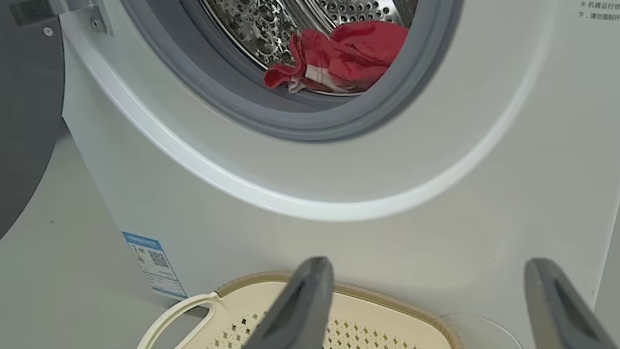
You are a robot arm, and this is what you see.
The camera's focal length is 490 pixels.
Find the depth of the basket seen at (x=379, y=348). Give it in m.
0.51 metres

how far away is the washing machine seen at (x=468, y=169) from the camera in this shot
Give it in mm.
378 millimetres

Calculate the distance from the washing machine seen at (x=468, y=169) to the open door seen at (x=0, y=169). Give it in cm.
39 centimetres

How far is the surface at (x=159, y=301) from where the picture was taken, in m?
0.75 metres

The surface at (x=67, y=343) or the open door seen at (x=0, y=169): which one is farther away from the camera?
the surface at (x=67, y=343)

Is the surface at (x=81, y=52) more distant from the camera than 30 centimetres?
yes

